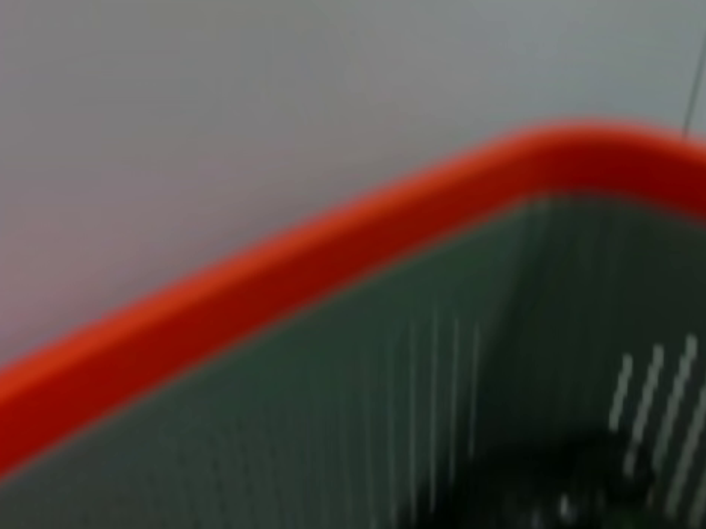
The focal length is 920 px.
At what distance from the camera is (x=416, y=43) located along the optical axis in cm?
30.8

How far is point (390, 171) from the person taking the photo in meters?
0.328

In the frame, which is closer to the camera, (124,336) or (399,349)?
(124,336)

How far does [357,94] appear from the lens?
299mm

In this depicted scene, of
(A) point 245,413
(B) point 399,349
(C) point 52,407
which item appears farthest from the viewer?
(B) point 399,349

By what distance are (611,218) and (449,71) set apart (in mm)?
76

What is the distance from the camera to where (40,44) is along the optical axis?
0.220 m

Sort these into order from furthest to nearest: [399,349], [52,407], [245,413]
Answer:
[399,349], [245,413], [52,407]

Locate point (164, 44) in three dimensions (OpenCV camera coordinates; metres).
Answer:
(-0.048, -0.057, 0.242)

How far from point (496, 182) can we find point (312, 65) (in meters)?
0.071

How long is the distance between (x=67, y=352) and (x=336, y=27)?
0.127m

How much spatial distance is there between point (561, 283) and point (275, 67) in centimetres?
13.4

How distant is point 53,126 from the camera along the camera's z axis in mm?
231

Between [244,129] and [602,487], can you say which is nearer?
[244,129]

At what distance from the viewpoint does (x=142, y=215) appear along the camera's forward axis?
0.857 feet

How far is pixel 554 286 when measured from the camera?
0.337 meters

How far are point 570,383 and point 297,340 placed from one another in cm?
13.8

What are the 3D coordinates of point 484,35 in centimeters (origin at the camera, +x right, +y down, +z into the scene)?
(4.7, -8.2, 33.1)

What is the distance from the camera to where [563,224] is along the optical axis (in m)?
0.323

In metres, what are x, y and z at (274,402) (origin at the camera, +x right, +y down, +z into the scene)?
(-0.024, 0.042, 0.275)

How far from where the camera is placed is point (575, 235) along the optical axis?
32.5cm

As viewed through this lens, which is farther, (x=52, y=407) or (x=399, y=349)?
(x=399, y=349)

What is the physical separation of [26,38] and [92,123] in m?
0.028
